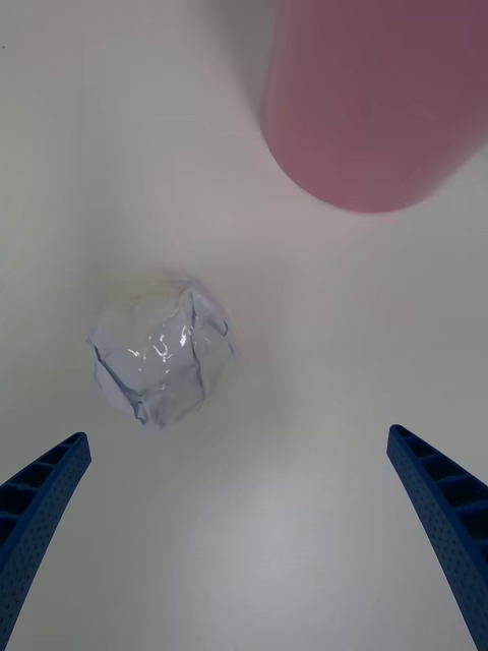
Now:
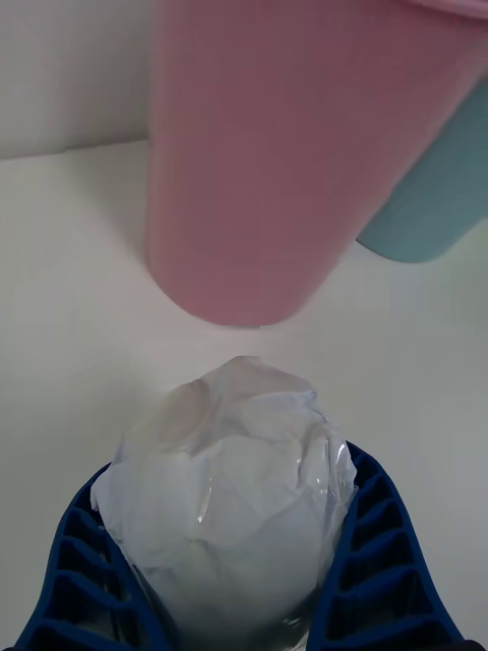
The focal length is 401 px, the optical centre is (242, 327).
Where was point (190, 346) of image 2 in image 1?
[284, 210]
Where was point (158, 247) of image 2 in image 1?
[274, 88]
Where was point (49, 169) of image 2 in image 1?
out of view
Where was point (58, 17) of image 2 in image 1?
out of view
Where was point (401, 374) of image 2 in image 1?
out of view
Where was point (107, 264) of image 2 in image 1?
[220, 106]
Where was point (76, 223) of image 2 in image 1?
[199, 54]
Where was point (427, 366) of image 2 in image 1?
out of view
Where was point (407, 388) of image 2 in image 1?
out of view
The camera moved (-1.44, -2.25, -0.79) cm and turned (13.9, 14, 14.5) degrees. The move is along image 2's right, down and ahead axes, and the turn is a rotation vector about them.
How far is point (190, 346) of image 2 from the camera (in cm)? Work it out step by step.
Match in image 1: (284, 210)
Lens distortion: small
With the camera's turn undone = (284, 210) rotated by (-13.9, -14, -14.5) degrees = (169, 315)
Disparity in y = 315 − 346 = -31 px
Pixels from centre = 315 − 327 = -12 px
Depth = (focal length × move down − pixels from centre × move ahead) / disparity = (401 × (-2.25) − (-12) × (-0.79)) / (-31) = (-902.25 − 9.48) / (-31) = -911.73 / (-31) = 29.4 cm
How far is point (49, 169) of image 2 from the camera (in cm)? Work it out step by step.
Match in image 1: out of view, so can't triangulate
Depth by eye ≈ 34.4 cm
